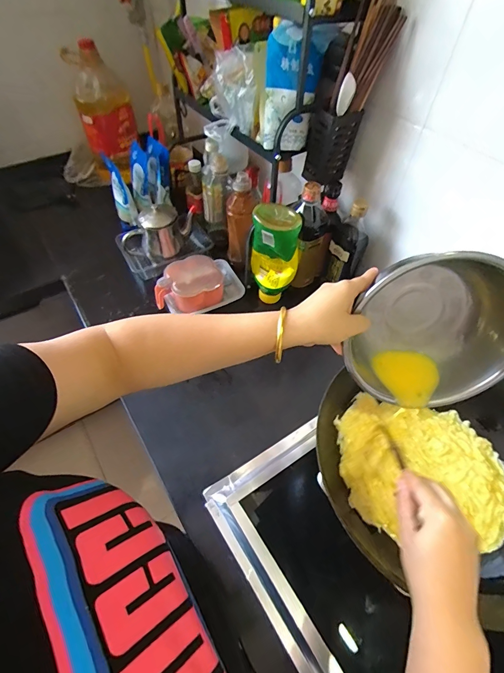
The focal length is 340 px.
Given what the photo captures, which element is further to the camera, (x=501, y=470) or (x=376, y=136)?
(x=376, y=136)

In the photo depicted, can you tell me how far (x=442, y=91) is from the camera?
503mm

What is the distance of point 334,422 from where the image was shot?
519 mm

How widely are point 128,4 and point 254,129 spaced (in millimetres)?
629

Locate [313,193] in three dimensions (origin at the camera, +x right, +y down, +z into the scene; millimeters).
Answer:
(116, -271, 639)

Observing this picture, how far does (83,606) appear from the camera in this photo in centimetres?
18.9

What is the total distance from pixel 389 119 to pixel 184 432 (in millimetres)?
664

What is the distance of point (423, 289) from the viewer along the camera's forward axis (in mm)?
436

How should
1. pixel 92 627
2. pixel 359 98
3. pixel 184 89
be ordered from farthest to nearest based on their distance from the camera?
pixel 184 89, pixel 359 98, pixel 92 627

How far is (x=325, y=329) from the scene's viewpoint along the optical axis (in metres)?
0.350

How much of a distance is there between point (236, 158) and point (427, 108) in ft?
1.546

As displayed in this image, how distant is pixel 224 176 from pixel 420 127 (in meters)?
0.437

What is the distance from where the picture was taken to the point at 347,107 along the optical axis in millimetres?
560

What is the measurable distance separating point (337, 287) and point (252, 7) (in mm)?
545

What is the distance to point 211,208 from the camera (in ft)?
2.950

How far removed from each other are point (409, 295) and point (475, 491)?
29.2 cm

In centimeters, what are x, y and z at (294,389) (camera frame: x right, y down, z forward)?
(8.3, 10.4, 65.8)

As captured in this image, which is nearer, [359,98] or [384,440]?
[384,440]

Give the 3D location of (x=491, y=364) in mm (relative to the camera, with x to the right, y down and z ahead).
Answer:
(294, 34, 415)

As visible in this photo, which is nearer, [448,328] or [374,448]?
[448,328]

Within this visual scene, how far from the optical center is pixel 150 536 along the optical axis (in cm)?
24.8

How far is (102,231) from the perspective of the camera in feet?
3.545

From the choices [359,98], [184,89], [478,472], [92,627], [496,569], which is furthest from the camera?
[184,89]
